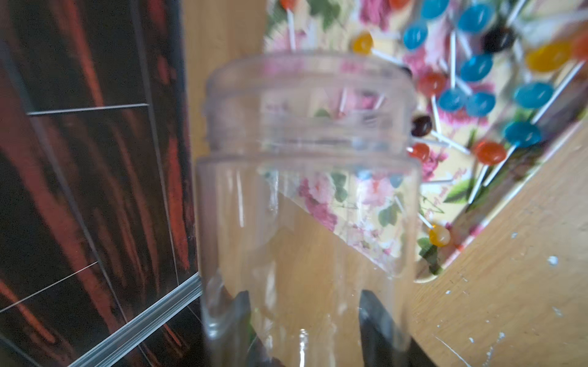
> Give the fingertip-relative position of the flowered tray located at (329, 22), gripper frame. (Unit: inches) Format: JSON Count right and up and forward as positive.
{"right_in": 0.9, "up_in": 4.8, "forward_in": 5.2}
